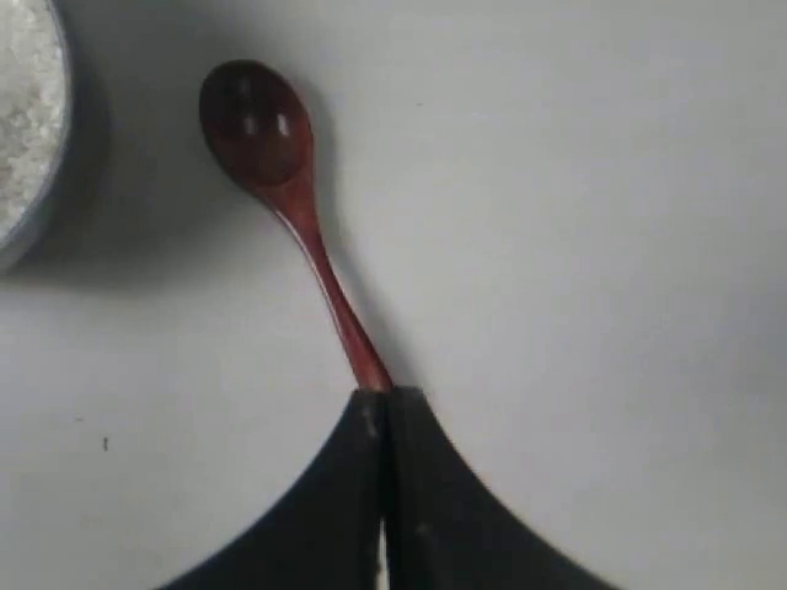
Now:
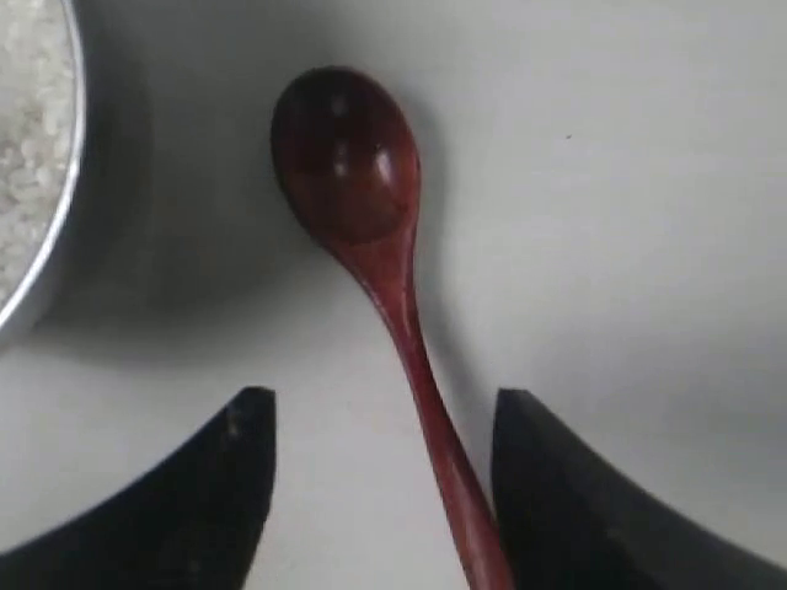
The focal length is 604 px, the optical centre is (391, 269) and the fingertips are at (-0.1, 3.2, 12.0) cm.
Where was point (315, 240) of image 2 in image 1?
[238, 185]
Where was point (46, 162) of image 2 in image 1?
[45, 123]
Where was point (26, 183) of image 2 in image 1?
[33, 137]
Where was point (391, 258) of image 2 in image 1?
[297, 195]
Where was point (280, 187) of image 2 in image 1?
[209, 148]
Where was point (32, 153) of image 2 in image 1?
[35, 117]
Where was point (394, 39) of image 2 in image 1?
[285, 40]
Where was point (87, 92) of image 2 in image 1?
[72, 75]
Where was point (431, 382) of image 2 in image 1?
[335, 284]
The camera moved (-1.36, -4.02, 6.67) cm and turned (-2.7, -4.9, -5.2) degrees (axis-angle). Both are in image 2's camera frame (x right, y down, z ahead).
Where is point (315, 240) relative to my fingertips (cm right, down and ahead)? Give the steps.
In image 1: (238, 185)
Lens distortion: small
Corrected for the turn = (238, 185) rotated by (2.7, 4.9, 5.2) degrees = (300, 146)
Shift in y = 146 - 240 = -94 px
Pixels from centre = 146 - 269 = -123 px
Depth = (focal length * move down - pixels from centre * move ahead) / shift = (604 * (-4.02) - (-123) * 6.67) / (-94) = (-2428.08 - (-820.41)) / (-94) = -1607.67 / (-94) = 17.1 cm
Right of the camera = (x - centre x) * depth / focal length = (315 - 391) * 17.1 / 604 = -2.2 cm
Down from the camera = (y - centre y) * depth / focal length = (240 - 269) * 17.1 / 604 = -0.8 cm
From the fingertips = (right, down, depth) - fingertips = (-2.2, -0.8, 17.1) - (-0.1, 3.2, 12.0) = (-2.1, -4.0, 5.1) cm
Is that point where the fingertips would close? no
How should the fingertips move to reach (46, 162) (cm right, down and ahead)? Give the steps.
In image 1: (45, 123)
Lens distortion: small
Corrected for the turn = (45, 123) rotated by (2.7, 4.9, 5.2) degrees = (122, 72)
Shift in y = 72 - 162 = -90 px
Pixels from centre = 72 - 269 = -197 px
Depth = (focal length * move down - pixels from centre * move ahead) / shift = (604 * (-4.02) - (-197) * 6.67) / (-90) = (-2428.08 - (-1313.99)) / (-90) = -1114.09 / (-90) = 12.4 cm
Right of the camera = (x - centre x) * depth / focal length = (46 - 391) * 12.4 / 604 = -7.1 cm
Down from the camera = (y - centre y) * depth / focal length = (162 - 269) * 12.4 / 604 = -2.2 cm
From the fingertips = (right, down, depth) - fingertips = (-7.1, -2.2, 12.4) - (-0.1, 3.2, 12.0) = (-7.0, -5.4, 0.4) cm
Is that point where the fingertips would close? no
